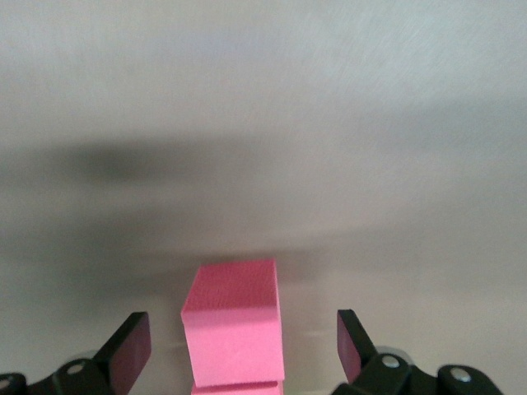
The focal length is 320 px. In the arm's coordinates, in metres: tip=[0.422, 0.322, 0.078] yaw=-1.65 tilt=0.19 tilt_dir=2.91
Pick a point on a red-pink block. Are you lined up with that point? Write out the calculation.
Red-pink block: pixel (231, 309)
Where the gripper would land: (252, 245)
Gap right in the picture ≈ -0.010 m
Gap up in the picture ≈ -0.016 m
Picture right, in the arm's axes = (cos(yaw), sin(yaw)) = (cos(-1.65), sin(-1.65)) = (-0.079, -0.997)
Picture up, in the arm's axes = (-sin(yaw), cos(yaw)) = (0.997, -0.079)
Move = gap right × picture right + gap up × picture up = -0.010 × (-0.079, -0.997) + (-0.016) × (0.997, -0.079) = (-0.015, 0.011) m
Goal = tip + move = (0.422, 0.322) + (-0.015, 0.011) = (0.407, 0.333) m
Distance to move = √((-0.015)² + 0.011²) = 0.019 m
Lined up (within 0.02 m)? 0.019 < 0.02, so yes
